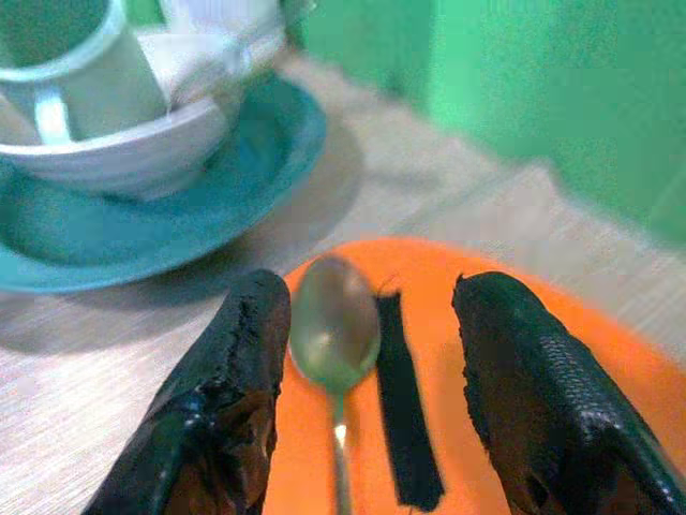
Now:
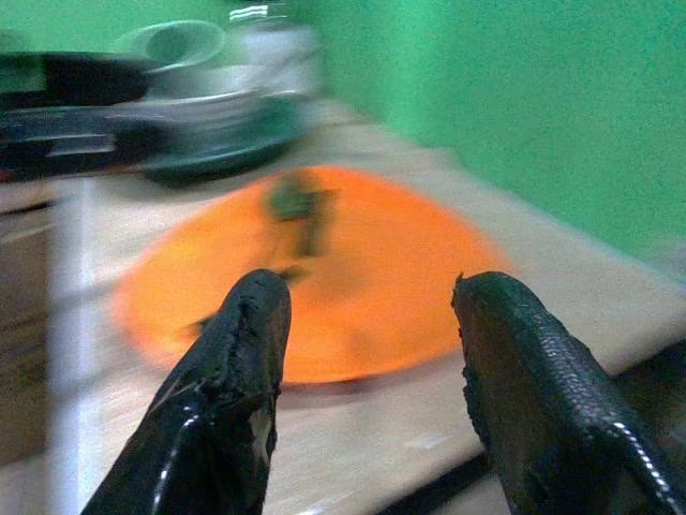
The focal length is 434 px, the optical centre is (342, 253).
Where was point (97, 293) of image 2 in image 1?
out of view
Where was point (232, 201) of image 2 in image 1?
hidden
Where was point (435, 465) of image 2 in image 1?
out of view
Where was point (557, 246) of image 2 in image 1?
out of view
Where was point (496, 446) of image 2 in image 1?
on the gripper
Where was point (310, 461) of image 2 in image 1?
out of view
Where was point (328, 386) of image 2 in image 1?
out of view
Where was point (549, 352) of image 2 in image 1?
on the gripper
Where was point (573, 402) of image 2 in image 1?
on the gripper
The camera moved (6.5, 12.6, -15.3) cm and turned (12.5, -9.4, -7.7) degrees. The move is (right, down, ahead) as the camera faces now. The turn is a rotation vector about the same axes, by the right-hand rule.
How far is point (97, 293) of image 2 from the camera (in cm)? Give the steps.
Same point in image 1: out of view, so can't triangulate
Depth by eye ≈ 27.8 cm
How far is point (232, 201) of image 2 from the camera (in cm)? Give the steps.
Same point in image 1: hidden, so can't triangulate
Depth by eye ≈ 34.0 cm
